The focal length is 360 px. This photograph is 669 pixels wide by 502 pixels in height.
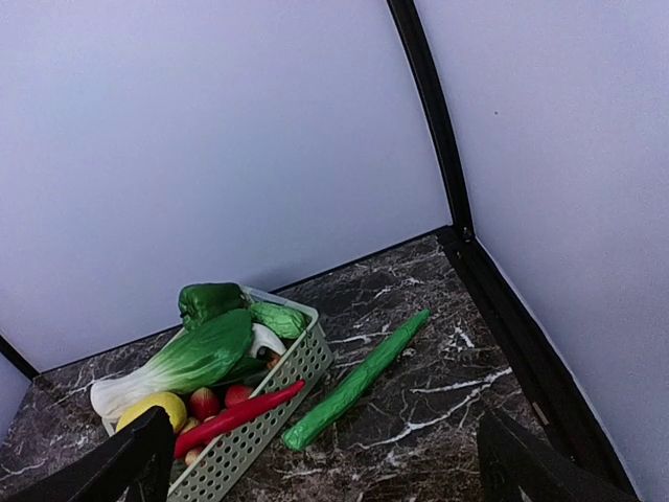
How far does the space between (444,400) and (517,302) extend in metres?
0.17

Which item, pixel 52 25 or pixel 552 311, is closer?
pixel 552 311

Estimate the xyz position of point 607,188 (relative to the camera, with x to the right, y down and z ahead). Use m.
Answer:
(0.195, -0.043, 0.191)

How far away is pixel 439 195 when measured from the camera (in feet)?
1.95

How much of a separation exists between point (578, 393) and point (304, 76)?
53.5 cm

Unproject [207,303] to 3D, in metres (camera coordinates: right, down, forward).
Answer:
(-0.158, 0.071, 0.463)

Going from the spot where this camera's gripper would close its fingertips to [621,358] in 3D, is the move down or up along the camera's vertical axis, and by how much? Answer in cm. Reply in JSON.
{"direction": "down", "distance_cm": 3.6}

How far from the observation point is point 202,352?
0.39 meters

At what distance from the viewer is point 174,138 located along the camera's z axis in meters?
0.51

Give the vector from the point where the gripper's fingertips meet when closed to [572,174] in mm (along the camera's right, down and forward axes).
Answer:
(197, -113, 140)

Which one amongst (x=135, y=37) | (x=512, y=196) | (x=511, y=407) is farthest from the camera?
(x=135, y=37)

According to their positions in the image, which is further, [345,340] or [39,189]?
[39,189]

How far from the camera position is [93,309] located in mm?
674

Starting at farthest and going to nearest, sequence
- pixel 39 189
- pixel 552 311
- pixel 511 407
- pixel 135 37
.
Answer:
pixel 39 189 > pixel 135 37 > pixel 552 311 > pixel 511 407

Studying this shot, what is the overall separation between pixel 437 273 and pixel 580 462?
0.33m

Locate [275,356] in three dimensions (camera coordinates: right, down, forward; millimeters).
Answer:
(-60, 126, 419)

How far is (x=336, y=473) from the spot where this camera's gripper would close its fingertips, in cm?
30.0

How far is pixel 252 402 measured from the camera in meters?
0.33

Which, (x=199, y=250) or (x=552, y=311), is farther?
(x=199, y=250)

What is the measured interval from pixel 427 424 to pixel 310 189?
391 millimetres

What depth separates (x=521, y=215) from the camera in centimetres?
37.0

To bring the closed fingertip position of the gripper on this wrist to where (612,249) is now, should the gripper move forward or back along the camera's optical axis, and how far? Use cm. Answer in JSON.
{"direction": "forward", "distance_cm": 11.2}

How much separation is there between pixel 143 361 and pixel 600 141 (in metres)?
0.75

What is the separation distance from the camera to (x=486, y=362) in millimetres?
366

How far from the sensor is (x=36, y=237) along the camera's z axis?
22.59 inches

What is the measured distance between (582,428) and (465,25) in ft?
1.40

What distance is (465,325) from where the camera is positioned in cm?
41.9
